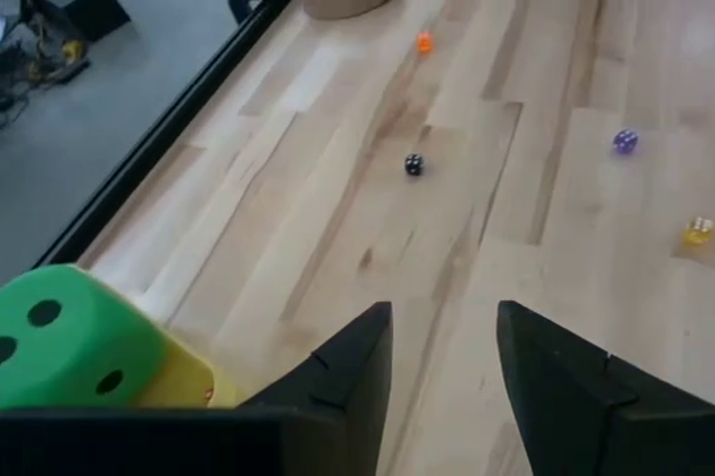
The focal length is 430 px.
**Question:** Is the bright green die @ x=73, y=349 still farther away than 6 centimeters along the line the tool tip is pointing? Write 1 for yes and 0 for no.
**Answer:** 1

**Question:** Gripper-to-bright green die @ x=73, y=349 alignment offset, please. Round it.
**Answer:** 20 centimeters to the left, 9 centimeters down

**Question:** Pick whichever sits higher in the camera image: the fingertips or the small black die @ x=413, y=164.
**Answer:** the small black die @ x=413, y=164

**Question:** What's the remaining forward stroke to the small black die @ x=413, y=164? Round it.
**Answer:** 28 centimeters

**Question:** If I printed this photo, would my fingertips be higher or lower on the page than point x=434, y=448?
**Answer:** higher

